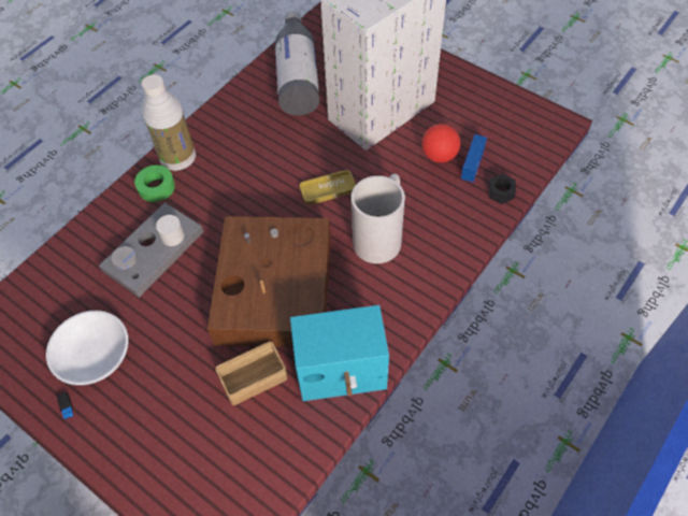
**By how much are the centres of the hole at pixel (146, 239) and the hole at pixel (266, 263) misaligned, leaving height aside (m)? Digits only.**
0.20

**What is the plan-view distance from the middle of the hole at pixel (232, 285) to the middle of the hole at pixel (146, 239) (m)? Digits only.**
0.17

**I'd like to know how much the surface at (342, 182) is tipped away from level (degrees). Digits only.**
1

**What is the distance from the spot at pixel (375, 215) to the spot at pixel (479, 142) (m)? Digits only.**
0.21

